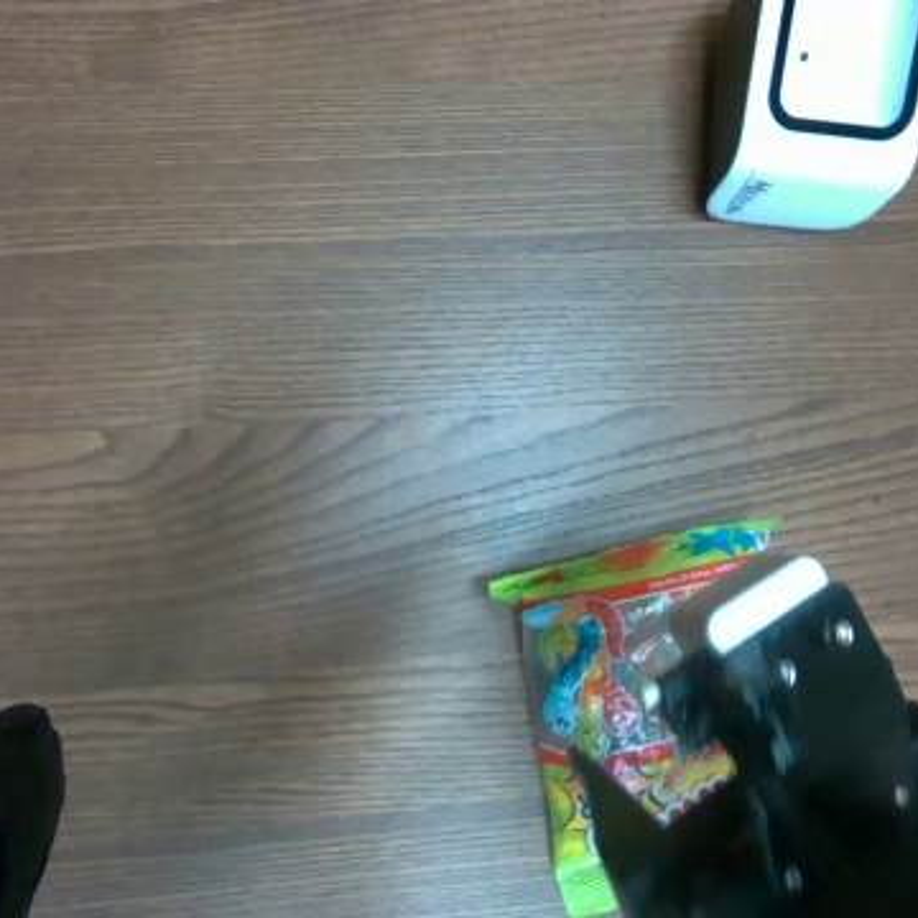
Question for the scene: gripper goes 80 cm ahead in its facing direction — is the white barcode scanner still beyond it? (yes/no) no
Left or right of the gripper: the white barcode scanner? right
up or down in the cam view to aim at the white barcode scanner up
